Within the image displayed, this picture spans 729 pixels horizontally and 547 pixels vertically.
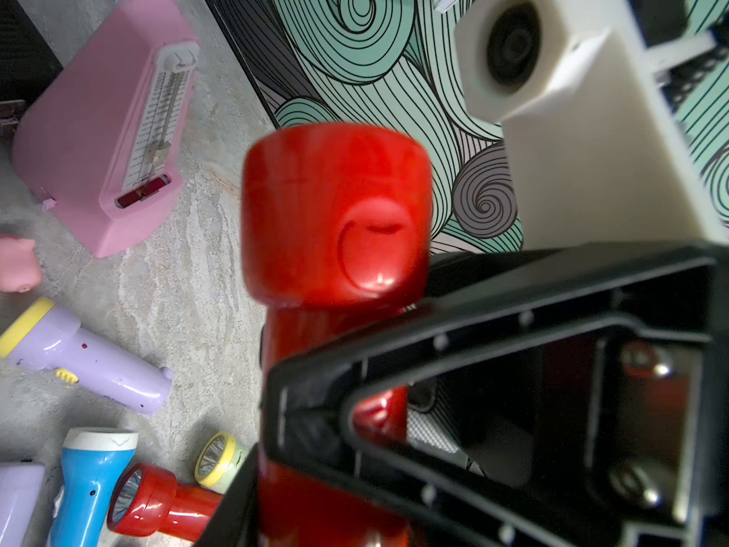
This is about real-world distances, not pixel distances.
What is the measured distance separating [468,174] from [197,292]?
0.423m

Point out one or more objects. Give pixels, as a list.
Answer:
- red flashlight (333,212)

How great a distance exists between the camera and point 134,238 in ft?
0.901

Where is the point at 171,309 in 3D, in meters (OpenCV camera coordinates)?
(-0.208, 0.036, 0.306)

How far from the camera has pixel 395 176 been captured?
0.217 ft

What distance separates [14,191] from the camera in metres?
0.230

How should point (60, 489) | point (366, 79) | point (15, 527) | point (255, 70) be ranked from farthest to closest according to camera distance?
1. point (255, 70)
2. point (366, 79)
3. point (60, 489)
4. point (15, 527)

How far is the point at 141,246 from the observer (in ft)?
0.972

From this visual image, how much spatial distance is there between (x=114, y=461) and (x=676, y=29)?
34.6 cm

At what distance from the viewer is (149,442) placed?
0.859 feet

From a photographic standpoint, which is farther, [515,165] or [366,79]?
[366,79]

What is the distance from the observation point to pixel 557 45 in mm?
82

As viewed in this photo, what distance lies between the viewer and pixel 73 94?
188mm

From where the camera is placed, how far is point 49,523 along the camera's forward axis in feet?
0.655

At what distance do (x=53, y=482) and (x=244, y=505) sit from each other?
27.6 centimetres

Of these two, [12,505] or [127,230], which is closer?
[12,505]

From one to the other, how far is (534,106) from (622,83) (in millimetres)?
18

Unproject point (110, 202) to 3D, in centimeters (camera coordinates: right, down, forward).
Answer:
(-20.6, -5.4, 22.7)
